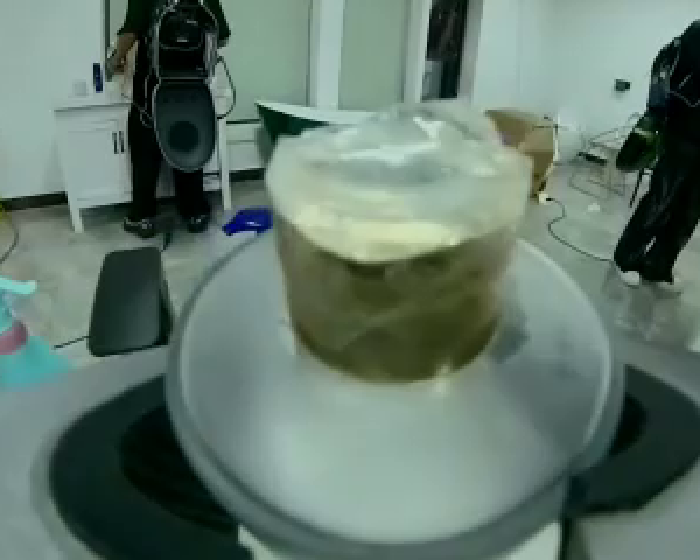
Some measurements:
Tell me the distance from the viewpoint to point (432, 47). Roughly is fine.

3.1 meters.

As seen in the photo, which lies farther from the camera: point (442, 15) or point (194, 248)?

Point (442, 15).

what is distance of point (73, 185) to the camera
Roughly is fine.

1.7 meters.

